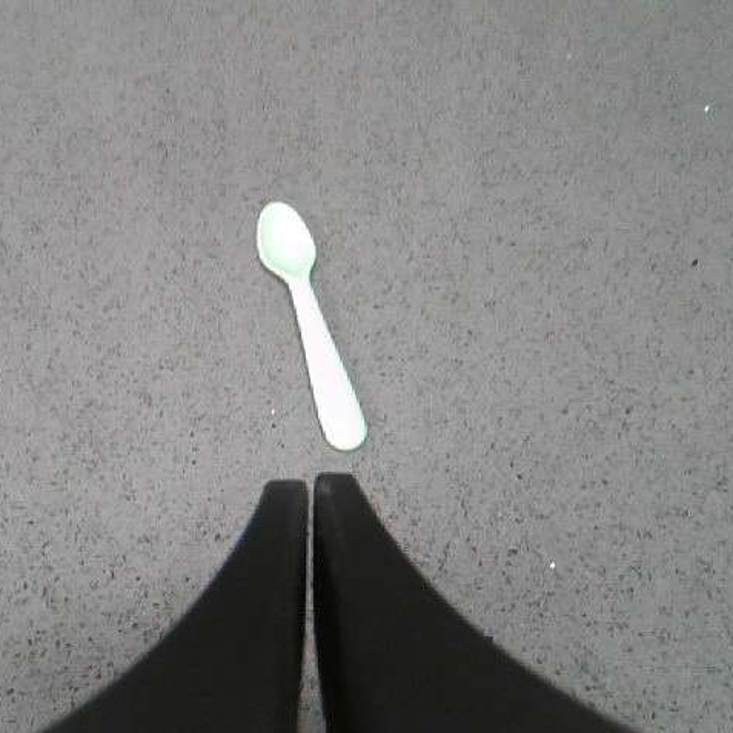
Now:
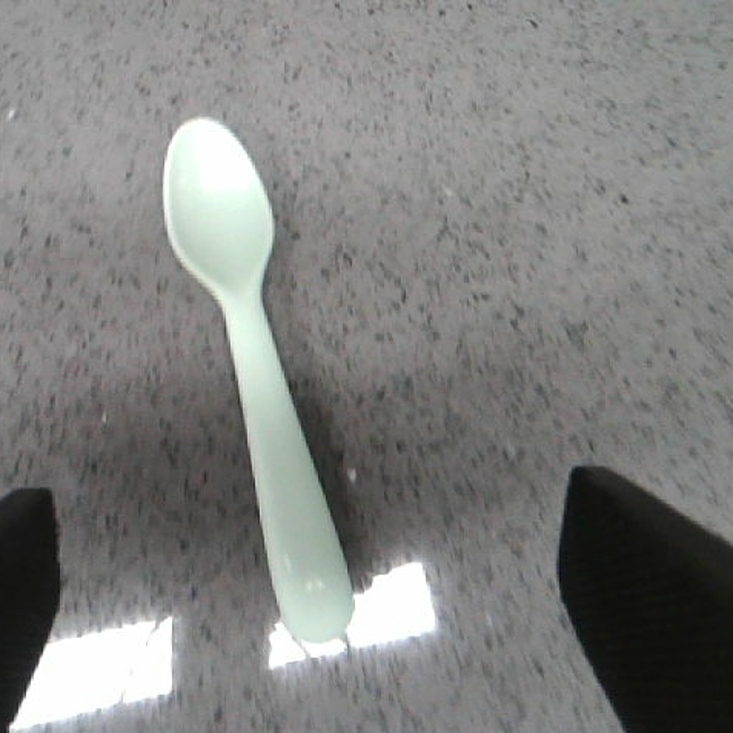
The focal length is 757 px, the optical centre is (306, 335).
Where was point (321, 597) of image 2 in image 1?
[347, 428]
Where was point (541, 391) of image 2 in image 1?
[472, 335]
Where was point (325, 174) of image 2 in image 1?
[343, 234]
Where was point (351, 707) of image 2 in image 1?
[366, 492]
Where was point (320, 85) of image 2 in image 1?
[339, 195]
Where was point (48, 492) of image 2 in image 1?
on the gripper
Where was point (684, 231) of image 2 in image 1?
[549, 260]
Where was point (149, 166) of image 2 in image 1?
[248, 230]
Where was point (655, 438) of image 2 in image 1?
[541, 359]
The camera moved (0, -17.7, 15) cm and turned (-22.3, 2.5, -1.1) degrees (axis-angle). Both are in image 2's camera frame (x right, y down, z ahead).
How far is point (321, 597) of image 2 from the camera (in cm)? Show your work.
Same point in image 1: (347, 428)
Lens distortion: small
Without the rotation = (347, 428) rotated by (22.3, -2.5, 1.1) degrees = (315, 128)
Parallax in y = 128 - 597 = -469 px
Pixels from centre = 128 - 335 = -207 px
Depth = (focal length · move down - pixels from centre · move ahead) / parallax = (757 · (-17.7) - (-207) · 15) / (-469) = (-13398.9 - (-3105)) / (-469) = -10293.9 / (-469) = 21.9 cm
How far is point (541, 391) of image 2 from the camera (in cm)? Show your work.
Same point in image 1: (472, 335)
Lens distortion: small
Without the rotation = (472, 335) rotated by (22.3, -2.5, 1.1) degrees = (452, 29)
Parallax in y = 29 - 391 = -362 px
Pixels from centre = 29 - 335 = -306 px
Depth = (focal length · move down - pixels from centre · move ahead) / parallax = (757 · (-17.7) - (-306) · 15) / (-362) = (-13398.9 - (-4590)) / (-362) = -8808.9 / (-362) = 24.3 cm
